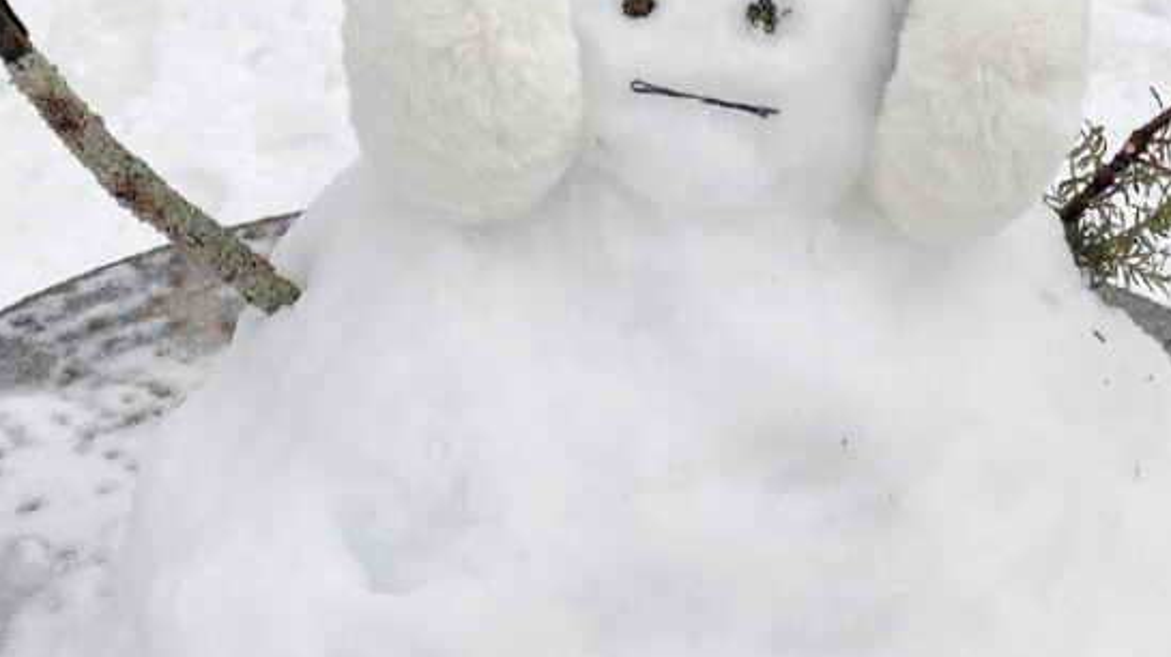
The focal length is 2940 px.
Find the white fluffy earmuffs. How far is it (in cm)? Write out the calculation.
Location: (518, 48)
Opposite edges: (344, 3), (1086, 22)
Size in pixels = √((1086 - 344)² + (22 - 3)²) = 742 px
Physical size ≈ 23.2 cm
Depth = focal length × physical size / size in pixels = 2940 × 23.2 / 742 = 91.9 cm
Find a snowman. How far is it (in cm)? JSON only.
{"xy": [712, 499], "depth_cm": 94.1}
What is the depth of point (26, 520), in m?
1.16
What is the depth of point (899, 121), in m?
0.92
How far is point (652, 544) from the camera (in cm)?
93.8
